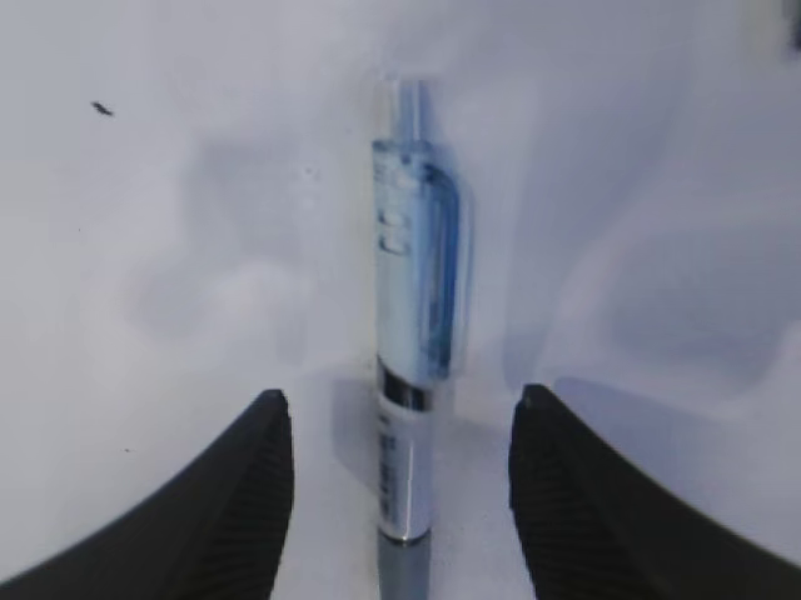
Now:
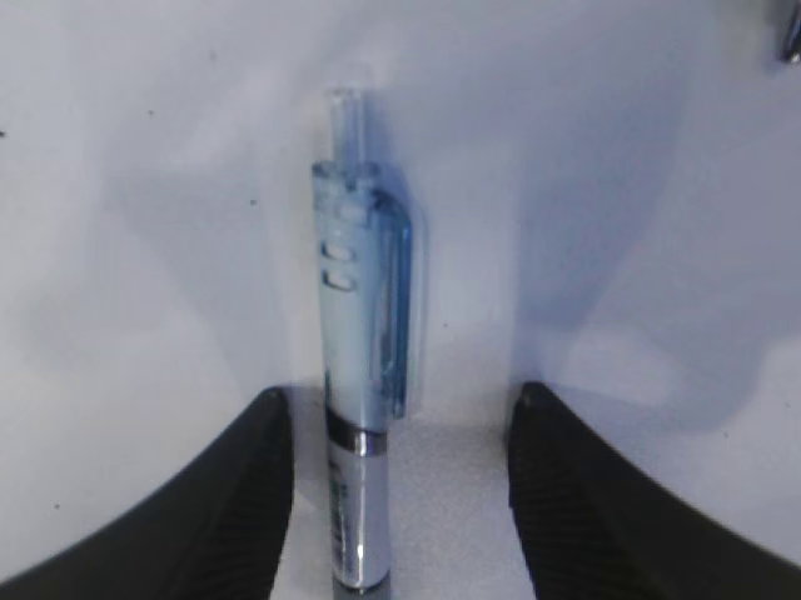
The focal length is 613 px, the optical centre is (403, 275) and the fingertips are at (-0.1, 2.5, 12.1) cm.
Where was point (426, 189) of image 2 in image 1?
[473, 167]
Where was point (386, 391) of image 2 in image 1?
[432, 354]
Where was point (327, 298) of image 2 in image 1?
[383, 262]
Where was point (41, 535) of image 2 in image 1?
[118, 480]
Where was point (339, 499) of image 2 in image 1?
[387, 452]
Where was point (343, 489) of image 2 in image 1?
[391, 442]
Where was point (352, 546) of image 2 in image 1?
[398, 498]
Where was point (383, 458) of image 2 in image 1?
[428, 415]
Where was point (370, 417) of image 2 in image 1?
[418, 375]
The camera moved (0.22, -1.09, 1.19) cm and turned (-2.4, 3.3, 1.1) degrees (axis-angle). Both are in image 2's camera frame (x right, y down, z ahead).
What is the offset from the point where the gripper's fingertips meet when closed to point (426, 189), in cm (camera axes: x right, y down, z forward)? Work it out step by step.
Match in image 1: (473, 167)
Lens distortion: small
Corrected for the turn = (473, 167) rotated by (2.4, -3.3, -1.1) degrees = (436, 140)
Parallax in y = 140 - 189 = -49 px
Pixels from centre = 140 - 275 = -135 px
Depth = (focal length * move down - pixels from centre * move ahead) / parallax = (613 * (-1.09) - (-135) * 1.19) / (-49) = (-668.17 - (-160.65)) / (-49) = -507.52 / (-49) = 10.4 cm
Right of the camera = (x - centre x) * depth / focal length = (426 - 403) * 10.4 / 613 = 0.4 cm
Down from the camera = (y - centre y) * depth / focal length = (189 - 275) * 10.4 / 613 = -1.5 cm
Offset = (right, down, depth) - fingertips = (0.4, -1.5, 10.4) - (-0.1, 2.5, 12.1) = (0.5, -4.0, -1.7) cm
If I closed now, would that point be between the fingertips? no
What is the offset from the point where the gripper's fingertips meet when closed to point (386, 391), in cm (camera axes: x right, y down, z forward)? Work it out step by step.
Match in image 1: (432, 354)
Lens distortion: small
Corrected for the turn = (432, 354) rotated by (2.4, -3.3, -1.1) degrees = (398, 328)
Parallax in y = 328 - 391 = -63 px
Pixels from centre = 328 - 275 = 53 px
Depth = (focal length * move down - pixels from centre * move ahead) / parallax = (613 * (-1.09) - 53 * 1.19) / (-63) = (-668.17 - 63.07) / (-63) = -731.24 / (-63) = 11.6 cm
Right of the camera = (x - centre x) * depth / focal length = (386 - 403) * 11.6 / 613 = -0.3 cm
Down from the camera = (y - centre y) * depth / focal length = (391 - 275) * 11.6 / 613 = 2.2 cm
Offset = (right, down, depth) - fingertips = (-0.3, 2.2, 11.6) - (-0.1, 2.5, 12.1) = (-0.2, -0.3, -0.5) cm
If I closed now, would that point be between the fingertips? yes
